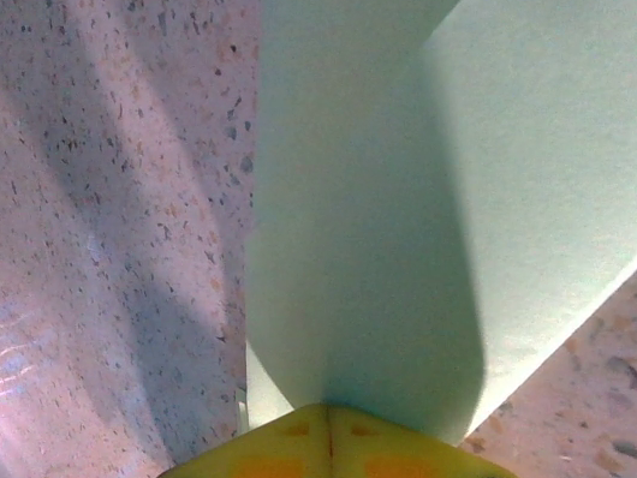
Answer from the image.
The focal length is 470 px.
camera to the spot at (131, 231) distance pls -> 13.0 cm
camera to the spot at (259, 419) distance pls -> 10.7 cm
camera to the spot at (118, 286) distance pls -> 14.4 cm
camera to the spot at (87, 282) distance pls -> 16.0 cm
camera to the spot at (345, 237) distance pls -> 7.9 cm
